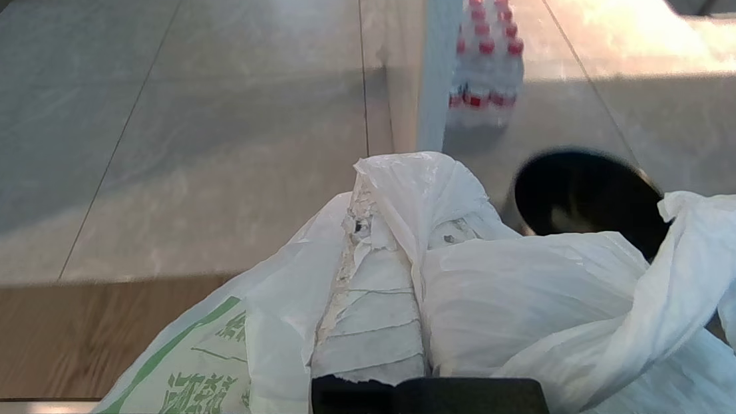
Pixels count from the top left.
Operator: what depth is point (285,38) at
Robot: That's 50.5 in.
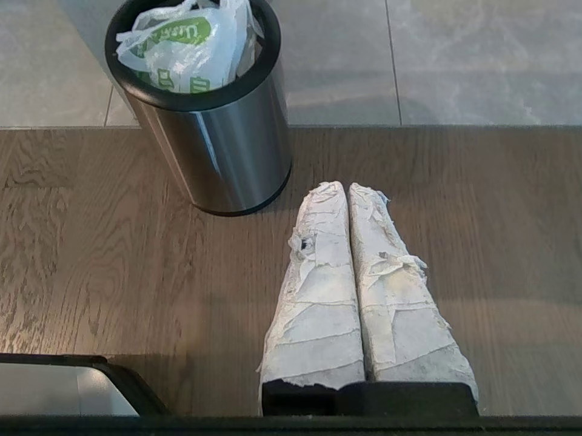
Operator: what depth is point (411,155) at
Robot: That's 30.7 in.
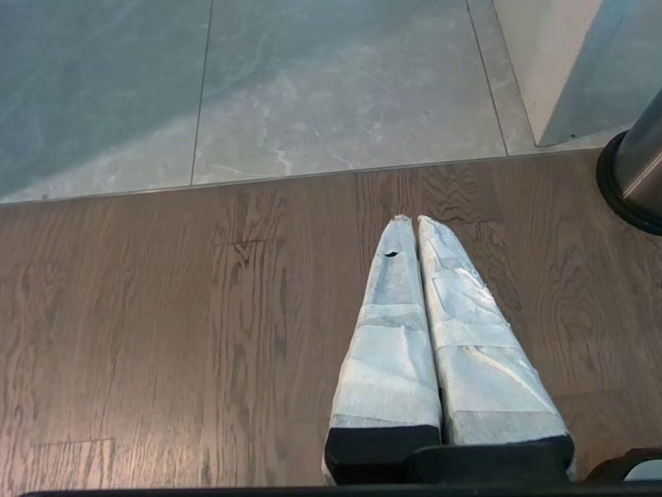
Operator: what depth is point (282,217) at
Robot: That's 32.6 in.
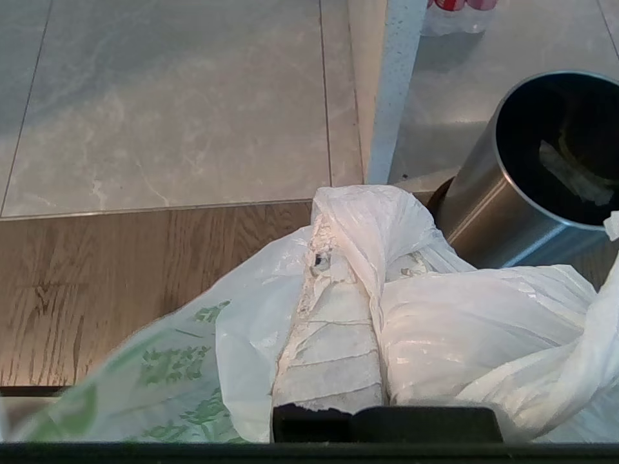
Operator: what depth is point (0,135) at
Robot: That's 33.0 in.
